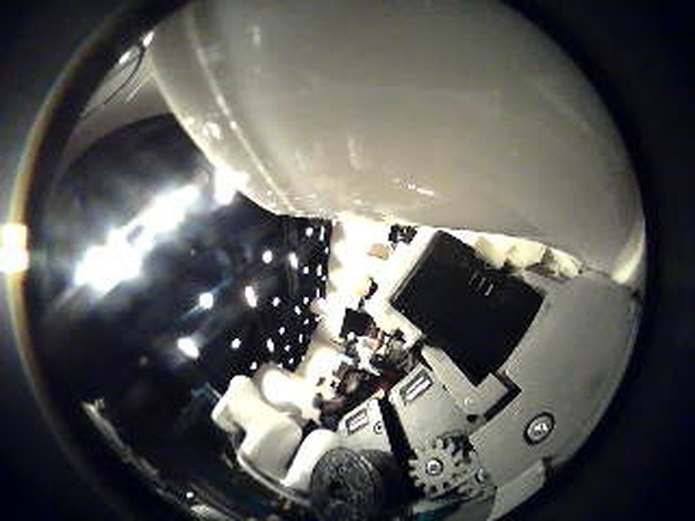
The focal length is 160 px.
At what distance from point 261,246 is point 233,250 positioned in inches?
31.34

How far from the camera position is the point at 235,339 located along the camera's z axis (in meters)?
3.638

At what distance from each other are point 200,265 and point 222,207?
3.867 ft

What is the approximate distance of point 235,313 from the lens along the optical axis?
3.507 m

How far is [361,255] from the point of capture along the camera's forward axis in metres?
6.258

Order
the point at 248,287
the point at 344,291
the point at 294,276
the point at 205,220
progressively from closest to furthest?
the point at 205,220 → the point at 248,287 → the point at 294,276 → the point at 344,291

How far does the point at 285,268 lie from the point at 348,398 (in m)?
3.898

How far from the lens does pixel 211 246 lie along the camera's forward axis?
8.421ft

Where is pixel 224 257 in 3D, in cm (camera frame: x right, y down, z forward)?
(-248.3, 0.5, 291.9)

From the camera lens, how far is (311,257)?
19.607ft

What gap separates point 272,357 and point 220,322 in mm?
3133

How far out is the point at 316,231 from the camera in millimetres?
5742

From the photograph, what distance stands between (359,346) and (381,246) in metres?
4.671

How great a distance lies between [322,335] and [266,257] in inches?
179.06

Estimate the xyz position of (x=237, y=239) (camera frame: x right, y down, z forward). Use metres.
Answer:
(-2.287, -0.367, 3.112)

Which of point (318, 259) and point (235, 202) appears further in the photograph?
point (318, 259)

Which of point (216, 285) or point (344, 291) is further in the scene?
point (344, 291)

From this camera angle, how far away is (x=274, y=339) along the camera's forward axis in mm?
5184

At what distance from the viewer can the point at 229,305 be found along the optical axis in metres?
3.279

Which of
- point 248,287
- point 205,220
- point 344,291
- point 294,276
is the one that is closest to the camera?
point 205,220

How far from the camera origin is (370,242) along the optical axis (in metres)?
6.040

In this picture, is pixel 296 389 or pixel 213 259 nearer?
pixel 213 259

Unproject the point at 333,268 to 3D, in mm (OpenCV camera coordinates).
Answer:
(-483, 471, 6898)
